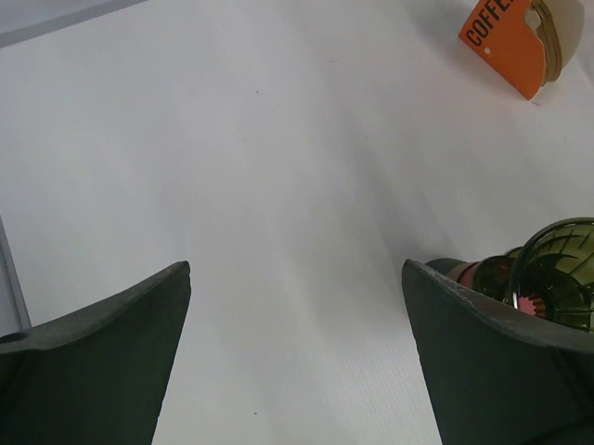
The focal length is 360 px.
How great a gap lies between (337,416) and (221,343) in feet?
0.491

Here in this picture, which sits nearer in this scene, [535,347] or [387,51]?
[535,347]

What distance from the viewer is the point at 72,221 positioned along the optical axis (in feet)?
1.383

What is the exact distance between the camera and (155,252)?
0.418 m

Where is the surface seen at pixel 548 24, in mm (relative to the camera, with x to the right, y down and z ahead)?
(265, -215, 385)

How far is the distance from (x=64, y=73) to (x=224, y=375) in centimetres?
42.1

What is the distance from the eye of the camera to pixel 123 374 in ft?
0.303

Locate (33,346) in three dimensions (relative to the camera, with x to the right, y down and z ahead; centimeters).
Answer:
(-5.0, 2.3, 6.8)

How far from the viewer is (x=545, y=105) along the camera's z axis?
0.467m

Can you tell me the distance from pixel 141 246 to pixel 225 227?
99 mm

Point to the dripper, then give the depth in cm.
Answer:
(561,269), 23.9 cm

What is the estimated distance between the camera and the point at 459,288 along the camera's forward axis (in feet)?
0.359

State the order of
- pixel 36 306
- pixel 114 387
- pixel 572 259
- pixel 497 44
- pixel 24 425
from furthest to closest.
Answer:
1. pixel 497 44
2. pixel 36 306
3. pixel 572 259
4. pixel 114 387
5. pixel 24 425

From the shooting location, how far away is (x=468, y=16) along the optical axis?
487mm

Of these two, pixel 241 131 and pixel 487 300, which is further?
pixel 241 131

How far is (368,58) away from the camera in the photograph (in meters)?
0.471

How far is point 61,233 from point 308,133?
315 mm

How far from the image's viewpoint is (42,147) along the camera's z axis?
436 mm
